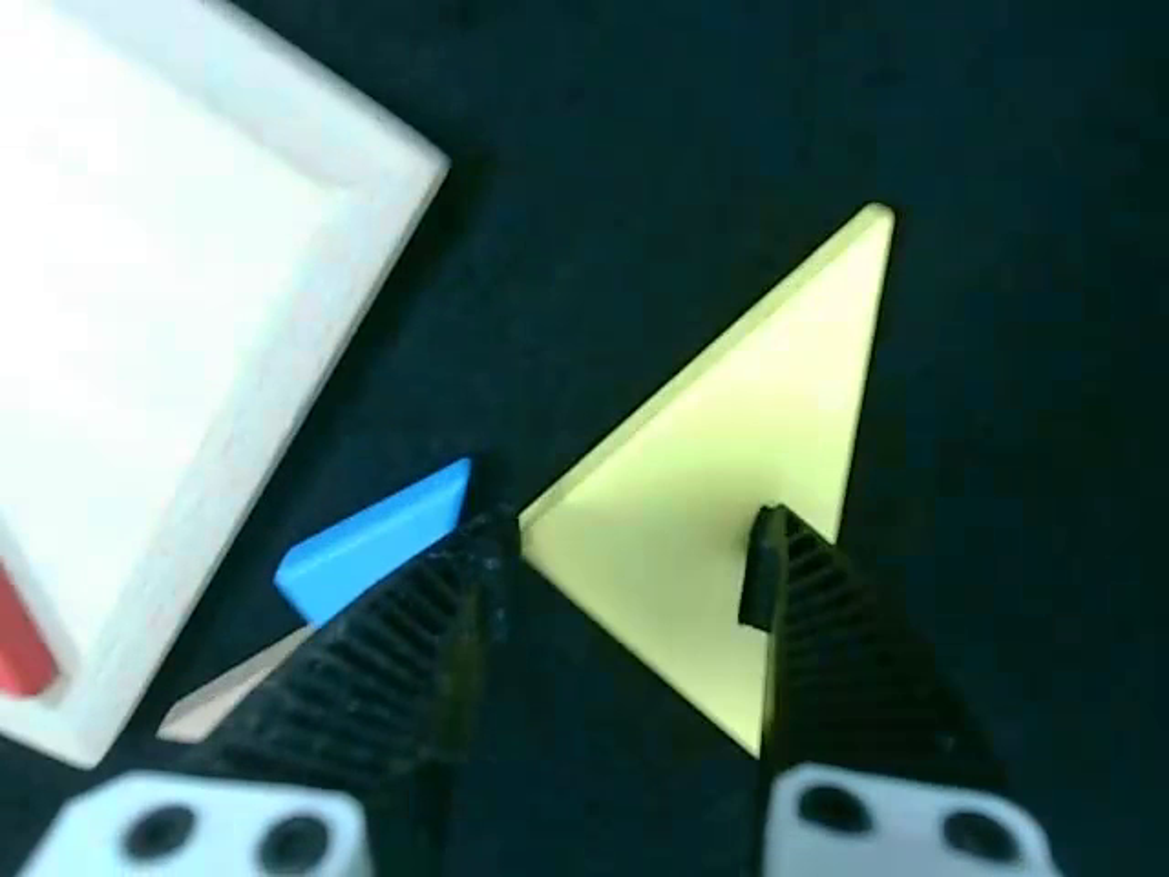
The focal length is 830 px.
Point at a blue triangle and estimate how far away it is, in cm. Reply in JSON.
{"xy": [326, 570], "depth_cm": 13.0}
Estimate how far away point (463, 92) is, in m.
0.107
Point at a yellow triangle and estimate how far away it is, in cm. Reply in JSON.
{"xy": [640, 534], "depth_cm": 13.4}
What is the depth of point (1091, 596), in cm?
14.0
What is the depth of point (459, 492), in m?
0.126
